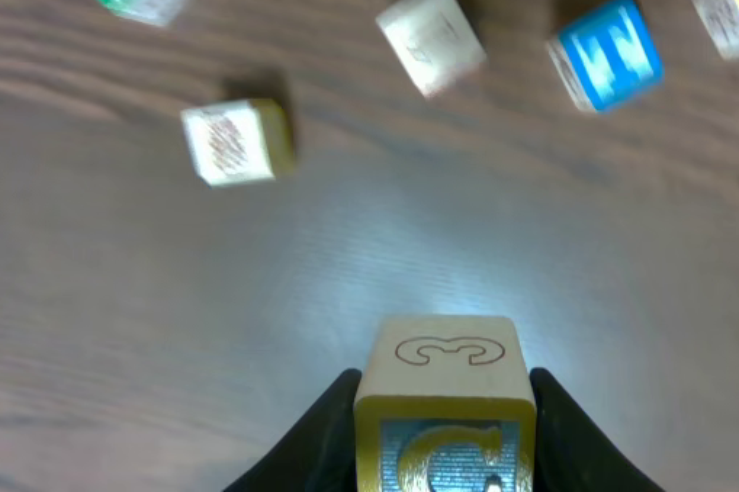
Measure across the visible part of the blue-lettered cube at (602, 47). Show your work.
Actual size ≈ 3.5 cm
Edges: (587, 17), (628, 99)
Size in the image = √((628 - 587)² + (99 - 17)²) = 92 px
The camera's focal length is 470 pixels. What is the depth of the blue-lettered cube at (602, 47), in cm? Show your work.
Distance = focal length × actual size / size in the image = 470 × 3.5 / 92 = 17.9 cm
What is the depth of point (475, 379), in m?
0.08
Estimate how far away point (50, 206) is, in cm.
24.3
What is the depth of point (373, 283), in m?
0.25
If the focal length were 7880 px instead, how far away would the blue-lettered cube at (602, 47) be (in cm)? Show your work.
Distance = focal length × actual size / size in the image = 7880 × 3.5 / 92 = 299.8 cm
